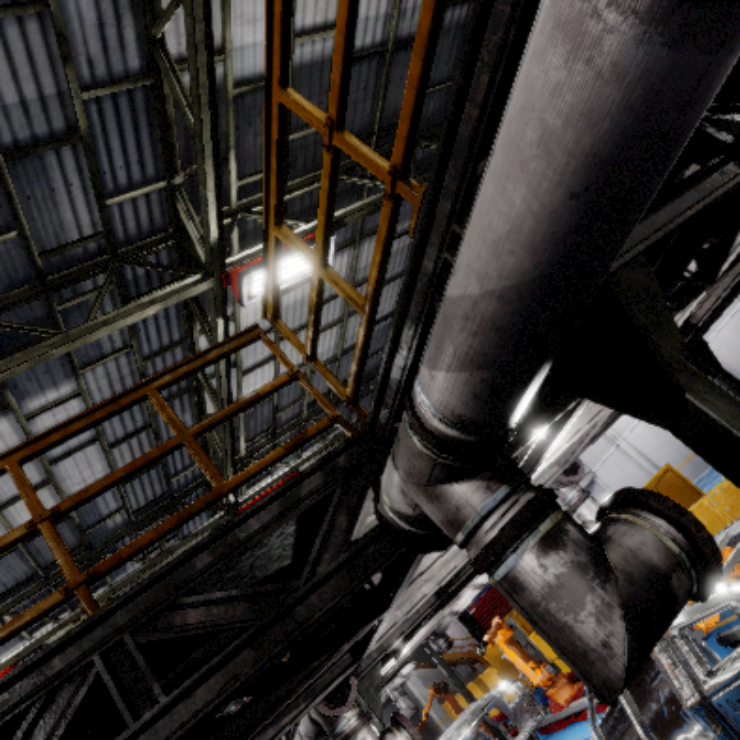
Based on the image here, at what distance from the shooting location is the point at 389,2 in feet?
27.2

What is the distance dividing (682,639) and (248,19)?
25.3 feet

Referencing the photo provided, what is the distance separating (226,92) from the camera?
7.42 m

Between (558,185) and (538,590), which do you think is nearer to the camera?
(558,185)

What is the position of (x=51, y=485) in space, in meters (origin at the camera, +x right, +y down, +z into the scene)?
(-5.63, 2.00, 10.64)

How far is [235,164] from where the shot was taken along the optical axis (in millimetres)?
8419

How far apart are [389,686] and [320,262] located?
2102cm

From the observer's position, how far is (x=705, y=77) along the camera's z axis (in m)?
1.35

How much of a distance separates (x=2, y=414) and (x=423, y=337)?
7816mm

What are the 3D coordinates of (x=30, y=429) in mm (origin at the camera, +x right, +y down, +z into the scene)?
(-5287, 888, 9310)

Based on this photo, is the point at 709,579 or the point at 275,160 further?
the point at 275,160

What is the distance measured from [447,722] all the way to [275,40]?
3167 centimetres

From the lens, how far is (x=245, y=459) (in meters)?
14.9

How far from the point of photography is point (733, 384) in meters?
10.7

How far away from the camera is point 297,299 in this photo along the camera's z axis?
1193cm

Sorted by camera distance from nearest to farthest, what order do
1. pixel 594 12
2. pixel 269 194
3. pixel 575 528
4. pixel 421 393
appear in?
pixel 594 12 → pixel 421 393 → pixel 575 528 → pixel 269 194

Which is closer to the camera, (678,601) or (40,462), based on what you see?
(678,601)

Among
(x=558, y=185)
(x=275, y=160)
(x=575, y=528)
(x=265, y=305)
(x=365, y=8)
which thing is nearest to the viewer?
(x=558, y=185)

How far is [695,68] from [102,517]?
1336 centimetres

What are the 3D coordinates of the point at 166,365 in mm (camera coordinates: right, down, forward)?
(-3605, -118, 10515)

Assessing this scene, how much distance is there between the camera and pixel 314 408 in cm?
1603

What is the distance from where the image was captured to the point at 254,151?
27.8ft

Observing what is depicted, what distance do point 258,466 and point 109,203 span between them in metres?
4.91
